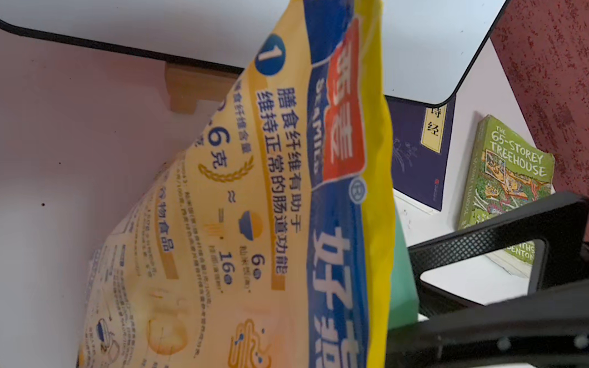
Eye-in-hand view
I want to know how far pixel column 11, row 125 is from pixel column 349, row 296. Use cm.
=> around 32.3 centimeters
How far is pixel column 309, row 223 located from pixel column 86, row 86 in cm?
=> around 30.8 centimeters
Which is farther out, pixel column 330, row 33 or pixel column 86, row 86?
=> pixel column 86, row 86
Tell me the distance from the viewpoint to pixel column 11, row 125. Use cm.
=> around 32.4 centimeters
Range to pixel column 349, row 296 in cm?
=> around 8.7 centimeters
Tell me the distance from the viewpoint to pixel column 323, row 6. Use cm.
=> around 10.4 centimeters
